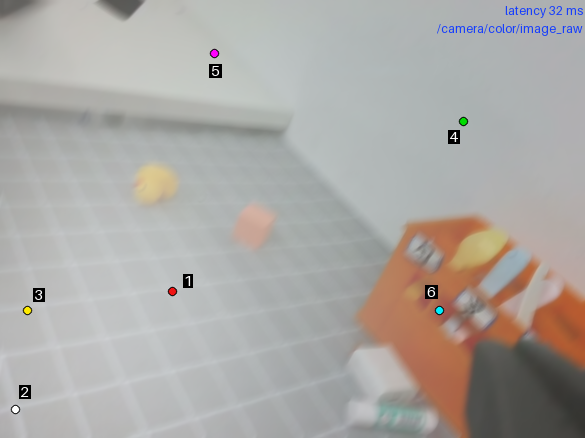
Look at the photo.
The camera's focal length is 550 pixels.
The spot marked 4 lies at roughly 0.67m from the camera.
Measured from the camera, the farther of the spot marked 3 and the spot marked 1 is the spot marked 1.
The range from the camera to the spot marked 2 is 0.39m.
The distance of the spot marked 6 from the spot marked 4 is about 0.26m.
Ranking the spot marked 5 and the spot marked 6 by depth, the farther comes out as the spot marked 5.
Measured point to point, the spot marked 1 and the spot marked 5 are 0.67m apart.
